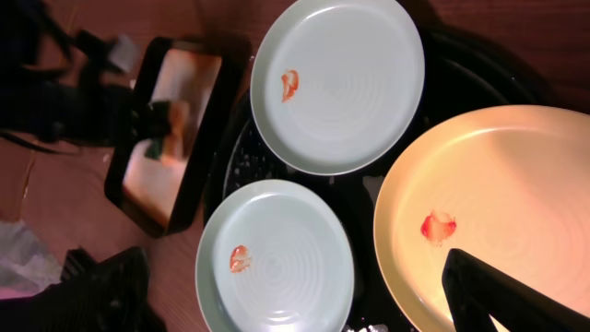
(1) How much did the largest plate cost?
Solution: Can't tell from the photo.
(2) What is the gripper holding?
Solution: The gripper at the bottom edge doesn't appear to be holding anything.
(3) How far forward is the tray located at (x=364, y=189), measured from the fingertips along where the gripper points? Answer in m.
Solution: The axial distance from the jaws to the tray located at (x=364, y=189) is 0.185 m.
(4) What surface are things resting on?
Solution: A reddish-brown surface, like a tabletop.
